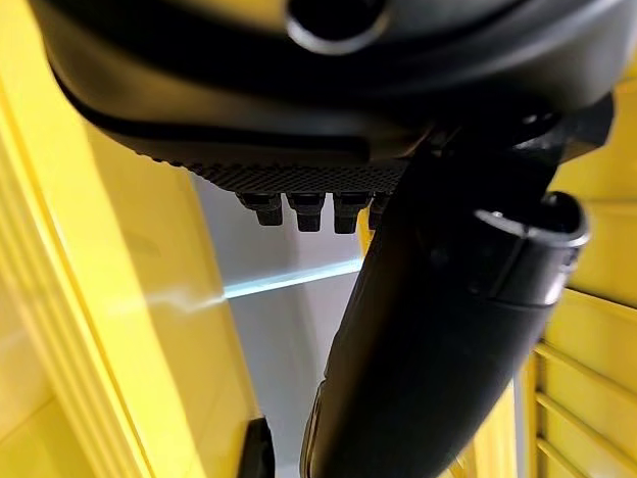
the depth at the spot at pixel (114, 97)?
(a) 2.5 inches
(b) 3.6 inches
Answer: a
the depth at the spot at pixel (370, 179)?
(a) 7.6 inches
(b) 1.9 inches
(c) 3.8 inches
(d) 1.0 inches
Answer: c
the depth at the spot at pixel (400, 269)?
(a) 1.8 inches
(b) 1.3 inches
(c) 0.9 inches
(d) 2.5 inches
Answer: d
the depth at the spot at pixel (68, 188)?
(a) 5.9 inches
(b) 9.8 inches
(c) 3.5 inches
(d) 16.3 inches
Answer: b
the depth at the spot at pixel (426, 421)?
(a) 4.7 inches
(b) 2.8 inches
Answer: b
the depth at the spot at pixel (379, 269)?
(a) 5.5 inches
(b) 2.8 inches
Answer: b
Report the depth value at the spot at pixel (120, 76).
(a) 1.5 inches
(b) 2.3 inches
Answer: b
